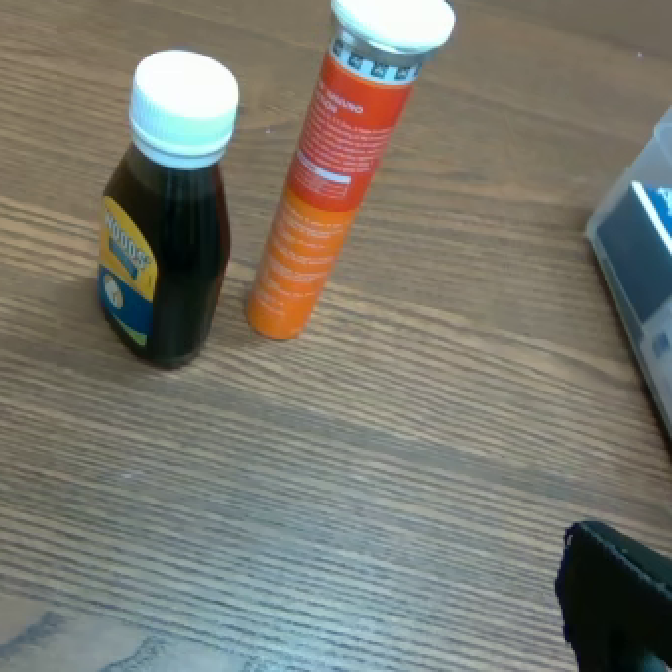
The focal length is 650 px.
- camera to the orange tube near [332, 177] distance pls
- 205 mm
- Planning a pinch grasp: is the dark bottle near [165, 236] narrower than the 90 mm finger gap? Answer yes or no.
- Yes
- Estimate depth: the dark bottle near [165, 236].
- 201 mm
